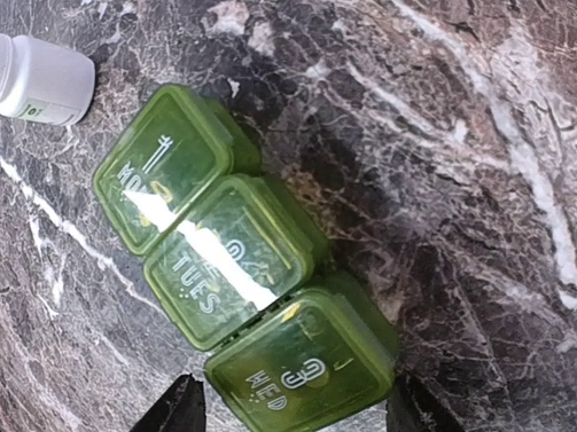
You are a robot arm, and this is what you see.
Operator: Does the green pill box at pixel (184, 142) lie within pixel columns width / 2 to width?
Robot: no
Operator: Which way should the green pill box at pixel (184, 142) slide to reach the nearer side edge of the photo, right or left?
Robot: left
